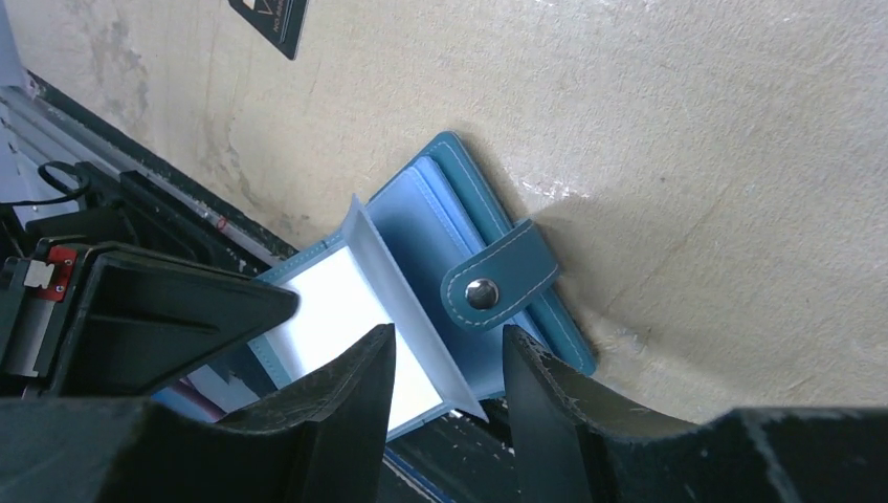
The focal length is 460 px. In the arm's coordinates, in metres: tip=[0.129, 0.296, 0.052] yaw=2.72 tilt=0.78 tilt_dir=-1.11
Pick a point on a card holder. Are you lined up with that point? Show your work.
Card holder: at (440, 210)
Spot straight below the gripper: (514, 293)
Offset right in the picture ≈ -0.022 m
Offset up in the picture ≈ 0.035 m
Picture right, in the arm's axes = (cos(yaw), sin(yaw)) = (cos(2.72), sin(2.72)) = (-0.912, 0.409)
Picture up, in the arm's axes = (-sin(yaw), cos(yaw)) = (-0.409, -0.912)
Move = offset right * picture right + offset up * picture up = -0.022 * (-0.912, 0.409) + 0.035 * (-0.409, -0.912) = (0.006, -0.041) m
New position = tip + move = (0.129, 0.296) + (0.006, -0.041) = (0.135, 0.255) m
Length of the move = sqrt(0.006^2 + (-0.041)^2) = 0.041 m
Lined up (within 0.02 m)? 0.041 >= 0.02, so no
